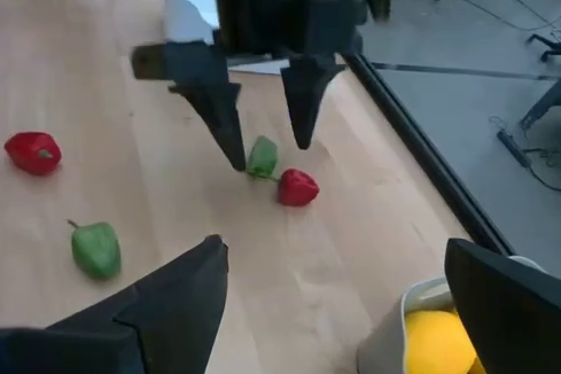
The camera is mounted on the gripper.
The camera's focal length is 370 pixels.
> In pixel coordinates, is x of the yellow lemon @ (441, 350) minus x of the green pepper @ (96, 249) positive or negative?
positive
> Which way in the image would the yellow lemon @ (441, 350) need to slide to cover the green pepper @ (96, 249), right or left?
left
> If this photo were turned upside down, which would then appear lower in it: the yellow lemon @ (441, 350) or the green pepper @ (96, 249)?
the green pepper
